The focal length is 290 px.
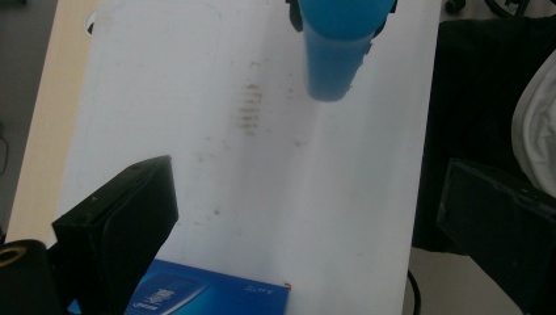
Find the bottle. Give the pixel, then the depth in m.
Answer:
(335, 59), 0.183 m

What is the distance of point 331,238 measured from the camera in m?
0.37

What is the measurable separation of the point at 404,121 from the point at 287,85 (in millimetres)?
163

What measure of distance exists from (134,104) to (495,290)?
1.18 meters

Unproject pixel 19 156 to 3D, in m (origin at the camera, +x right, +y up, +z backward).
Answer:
(-1.061, 0.004, -1.155)

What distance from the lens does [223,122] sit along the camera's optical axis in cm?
40.2

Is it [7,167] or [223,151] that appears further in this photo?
[7,167]

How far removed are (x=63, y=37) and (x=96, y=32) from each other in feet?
0.24

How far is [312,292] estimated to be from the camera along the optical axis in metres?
0.37

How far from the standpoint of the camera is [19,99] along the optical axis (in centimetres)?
117.7

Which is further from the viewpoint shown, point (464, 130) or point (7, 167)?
point (7, 167)

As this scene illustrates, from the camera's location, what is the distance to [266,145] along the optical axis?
1.284ft

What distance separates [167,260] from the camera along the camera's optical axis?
39.2 cm

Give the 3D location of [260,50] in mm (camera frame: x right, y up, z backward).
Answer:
(-26, 153, -405)

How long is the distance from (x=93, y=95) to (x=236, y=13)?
248 millimetres

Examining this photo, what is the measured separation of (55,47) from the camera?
463mm

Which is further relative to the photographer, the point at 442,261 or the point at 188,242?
the point at 442,261

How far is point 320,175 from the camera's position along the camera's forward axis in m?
0.38
